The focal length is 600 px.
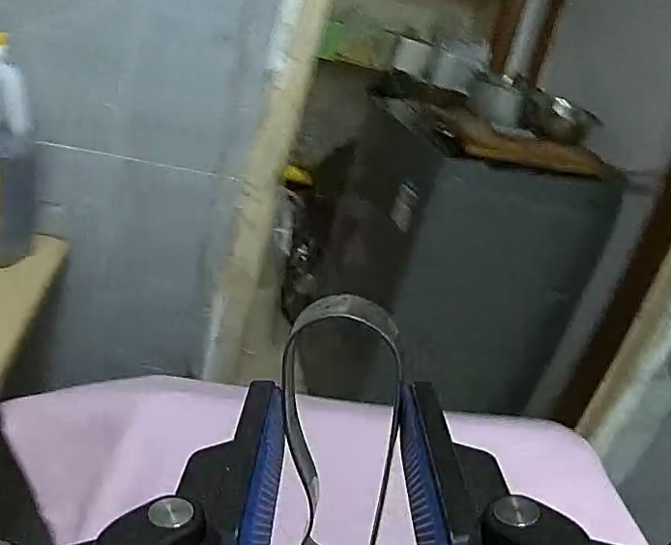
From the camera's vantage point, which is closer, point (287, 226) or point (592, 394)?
point (592, 394)

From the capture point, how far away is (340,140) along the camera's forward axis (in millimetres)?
2009

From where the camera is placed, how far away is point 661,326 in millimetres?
913

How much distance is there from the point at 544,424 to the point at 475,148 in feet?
2.26

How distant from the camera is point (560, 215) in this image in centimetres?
122.0

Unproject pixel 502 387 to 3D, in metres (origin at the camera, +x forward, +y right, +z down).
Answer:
(1.439, 0.417, 0.292)

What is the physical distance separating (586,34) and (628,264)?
84.5cm

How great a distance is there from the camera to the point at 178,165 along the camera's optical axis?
676 millimetres

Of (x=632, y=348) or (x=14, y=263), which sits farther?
(x=632, y=348)

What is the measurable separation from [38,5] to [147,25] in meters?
0.13

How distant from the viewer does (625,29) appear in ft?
4.32

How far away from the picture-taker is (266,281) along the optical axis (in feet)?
5.77

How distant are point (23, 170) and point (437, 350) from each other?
38.80 inches

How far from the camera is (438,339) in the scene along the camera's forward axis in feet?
4.30

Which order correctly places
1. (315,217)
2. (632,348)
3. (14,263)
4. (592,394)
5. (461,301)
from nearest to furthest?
(14,263) < (632,348) < (592,394) < (461,301) < (315,217)

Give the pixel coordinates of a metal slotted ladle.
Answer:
(341, 446)

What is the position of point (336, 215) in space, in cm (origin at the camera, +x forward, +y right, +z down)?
(167.5, 0.4, -16.1)

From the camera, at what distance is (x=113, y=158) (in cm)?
65.7
